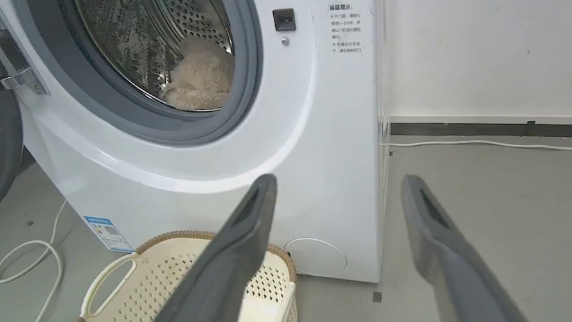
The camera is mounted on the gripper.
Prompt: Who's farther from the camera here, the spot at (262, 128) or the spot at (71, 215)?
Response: The spot at (71, 215), by depth.

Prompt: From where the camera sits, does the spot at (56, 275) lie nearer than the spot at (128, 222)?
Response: no

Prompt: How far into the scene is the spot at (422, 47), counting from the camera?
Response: Estimated at 0.783 m.

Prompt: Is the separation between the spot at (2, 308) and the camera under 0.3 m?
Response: no

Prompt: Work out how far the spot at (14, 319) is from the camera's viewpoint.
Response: The depth is 0.702 m.

